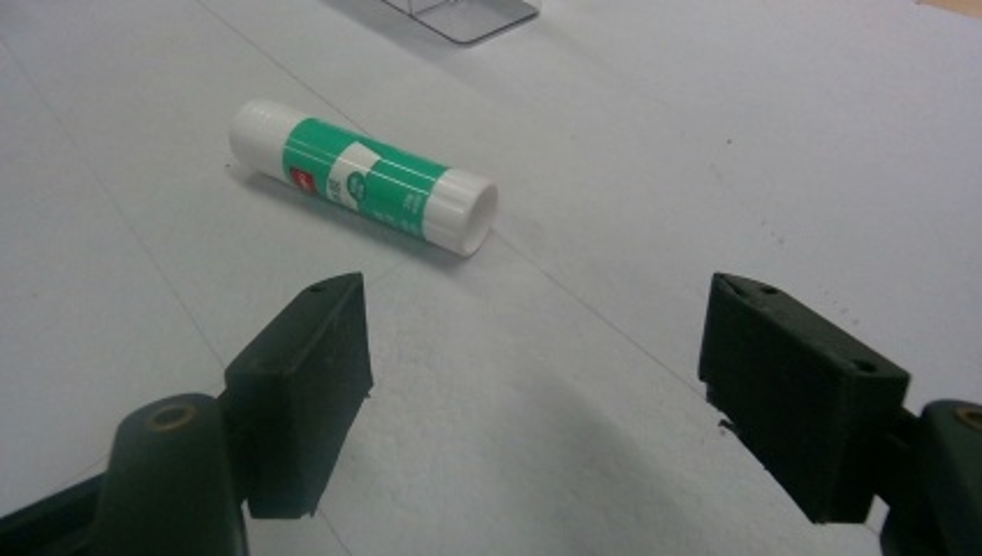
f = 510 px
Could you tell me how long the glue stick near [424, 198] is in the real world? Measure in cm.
9.7 cm.
